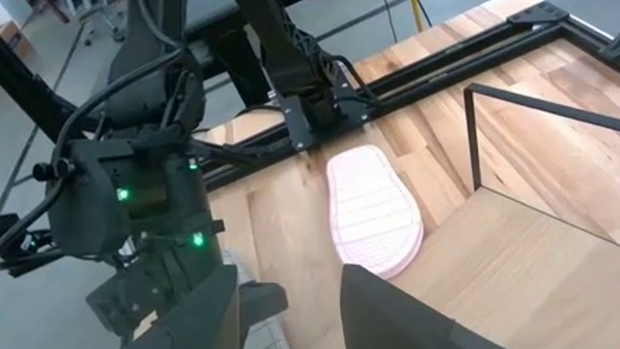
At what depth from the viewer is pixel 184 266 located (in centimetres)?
34.6

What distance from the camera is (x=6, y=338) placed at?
1.988 m

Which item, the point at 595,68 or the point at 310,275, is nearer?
the point at 310,275

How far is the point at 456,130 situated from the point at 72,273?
2125mm

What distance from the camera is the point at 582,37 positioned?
713 millimetres

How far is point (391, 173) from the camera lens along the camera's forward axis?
0.584 meters

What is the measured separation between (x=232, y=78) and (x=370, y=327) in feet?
3.265

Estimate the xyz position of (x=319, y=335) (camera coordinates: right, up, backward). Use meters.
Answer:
(0.010, -0.183, -0.514)

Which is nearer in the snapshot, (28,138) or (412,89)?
(412,89)

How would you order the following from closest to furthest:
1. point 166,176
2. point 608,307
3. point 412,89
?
1. point 166,176
2. point 608,307
3. point 412,89

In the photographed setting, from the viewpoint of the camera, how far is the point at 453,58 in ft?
2.588

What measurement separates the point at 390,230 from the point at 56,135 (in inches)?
19.34

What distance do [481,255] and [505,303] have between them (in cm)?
5.6

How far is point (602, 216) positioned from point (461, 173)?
0.158 meters

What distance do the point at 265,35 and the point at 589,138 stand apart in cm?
41.7

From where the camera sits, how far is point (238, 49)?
1017mm

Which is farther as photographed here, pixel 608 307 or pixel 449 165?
pixel 449 165

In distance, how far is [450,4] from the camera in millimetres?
2713

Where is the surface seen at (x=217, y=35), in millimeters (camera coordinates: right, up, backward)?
(-203, 299, -992)

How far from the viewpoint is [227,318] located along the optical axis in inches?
3.08

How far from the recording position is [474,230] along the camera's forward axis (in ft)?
1.641

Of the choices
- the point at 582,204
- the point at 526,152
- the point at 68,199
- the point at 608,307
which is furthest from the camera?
the point at 526,152

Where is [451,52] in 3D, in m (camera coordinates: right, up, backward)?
(0.226, 0.196, -0.787)
